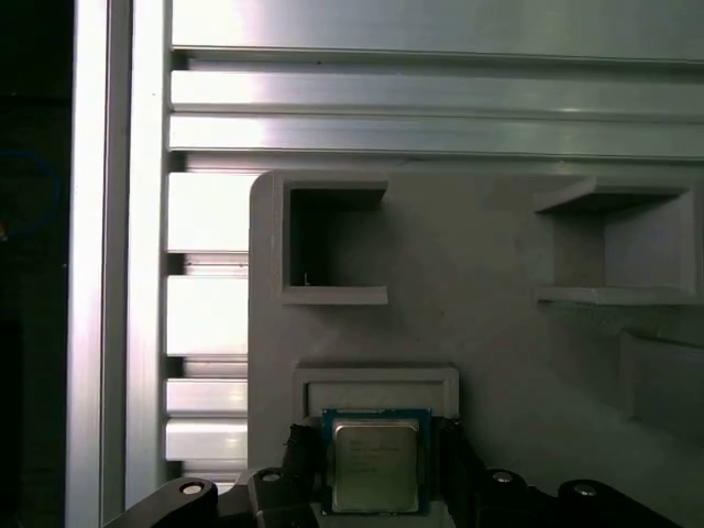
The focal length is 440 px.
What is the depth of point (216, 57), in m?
0.172
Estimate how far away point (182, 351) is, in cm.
16.8
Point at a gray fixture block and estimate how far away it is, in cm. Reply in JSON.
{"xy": [627, 237], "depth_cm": 15.1}
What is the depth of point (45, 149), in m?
1.005
